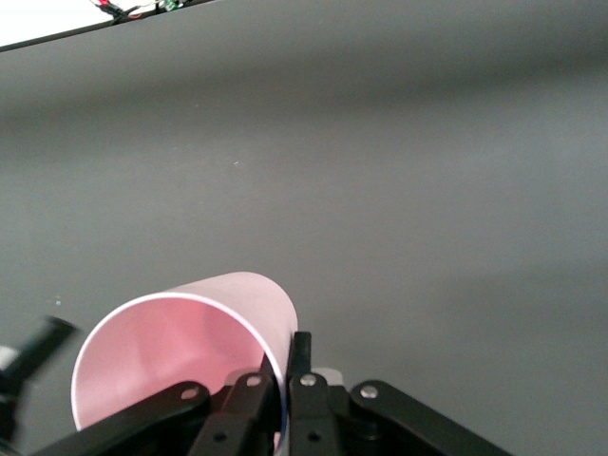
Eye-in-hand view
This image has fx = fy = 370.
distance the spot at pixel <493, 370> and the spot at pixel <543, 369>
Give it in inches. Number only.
2.7
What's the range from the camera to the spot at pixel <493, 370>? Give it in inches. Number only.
20.7
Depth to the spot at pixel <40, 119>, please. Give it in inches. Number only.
23.7
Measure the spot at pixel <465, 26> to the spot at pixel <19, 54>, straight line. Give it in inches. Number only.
27.4
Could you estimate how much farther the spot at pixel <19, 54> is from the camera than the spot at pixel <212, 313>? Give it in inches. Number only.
15.3
